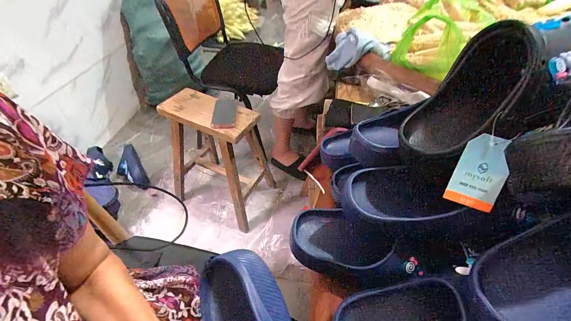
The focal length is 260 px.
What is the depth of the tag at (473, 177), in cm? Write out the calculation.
Edge pixels: (498, 137), (466, 206)
True size ≈ 8.2 cm
Size in pixels = √((498 − 466)² + (206 − 137)²) = 76 px
Distance from the camera = focal length × true size / size in pixels = 260 × 8.2 / 76 = 28.1 cm
